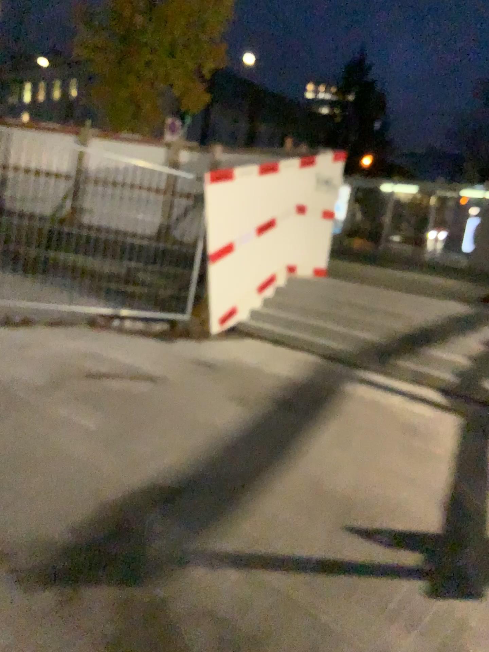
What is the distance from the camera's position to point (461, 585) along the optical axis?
2459 mm

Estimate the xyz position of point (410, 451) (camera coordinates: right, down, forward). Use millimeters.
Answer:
(1222, 969, 4043)

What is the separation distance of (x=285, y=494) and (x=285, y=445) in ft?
2.31

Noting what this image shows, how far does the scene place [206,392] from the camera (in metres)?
4.66

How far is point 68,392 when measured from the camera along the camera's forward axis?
165 inches

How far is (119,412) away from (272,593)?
2.01 m

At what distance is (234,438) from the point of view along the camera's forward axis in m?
3.70

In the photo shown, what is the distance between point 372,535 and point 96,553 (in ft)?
4.41

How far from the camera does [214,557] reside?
94.1 inches

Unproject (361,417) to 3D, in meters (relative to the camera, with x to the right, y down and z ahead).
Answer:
(1.01, 0.85, 4.73)

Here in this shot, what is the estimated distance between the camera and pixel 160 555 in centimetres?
237

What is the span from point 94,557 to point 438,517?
188cm

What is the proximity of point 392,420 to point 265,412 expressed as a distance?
1.18m

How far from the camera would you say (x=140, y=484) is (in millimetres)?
2924

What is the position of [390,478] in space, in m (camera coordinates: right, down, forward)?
(0.93, 1.01, 3.49)

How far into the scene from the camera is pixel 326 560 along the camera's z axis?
2494 mm

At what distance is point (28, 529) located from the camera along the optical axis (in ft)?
7.97

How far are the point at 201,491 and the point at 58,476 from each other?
75cm
